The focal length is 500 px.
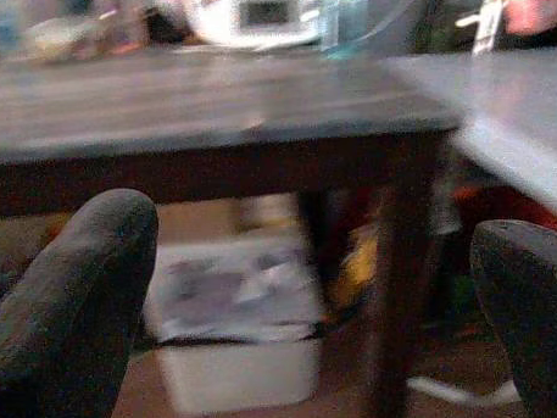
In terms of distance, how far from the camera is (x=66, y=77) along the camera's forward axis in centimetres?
76.3

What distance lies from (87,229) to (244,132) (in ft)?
1.426

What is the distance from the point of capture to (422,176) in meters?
0.585

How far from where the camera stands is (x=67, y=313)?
0.065 meters

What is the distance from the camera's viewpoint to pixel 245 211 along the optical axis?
113.4cm

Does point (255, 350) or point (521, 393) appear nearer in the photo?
point (521, 393)

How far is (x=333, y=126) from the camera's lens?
0.521 m

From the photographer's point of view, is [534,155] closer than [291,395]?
Yes

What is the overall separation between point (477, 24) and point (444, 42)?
0.391ft

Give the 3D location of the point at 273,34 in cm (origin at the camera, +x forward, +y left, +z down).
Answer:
(85.1, 0.8, -30.4)

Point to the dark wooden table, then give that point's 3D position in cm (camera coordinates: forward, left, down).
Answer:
[180, 118], at (54.4, 10.8, -10.0)

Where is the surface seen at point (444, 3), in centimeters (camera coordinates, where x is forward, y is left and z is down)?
(98.9, -33.9, -42.2)

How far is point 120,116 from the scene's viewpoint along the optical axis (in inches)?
22.17

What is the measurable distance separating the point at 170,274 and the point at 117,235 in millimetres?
1002

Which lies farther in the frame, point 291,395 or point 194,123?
point 291,395

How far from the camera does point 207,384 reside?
1.003 metres

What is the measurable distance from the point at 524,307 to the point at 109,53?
96.3 centimetres

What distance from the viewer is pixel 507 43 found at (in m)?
0.854
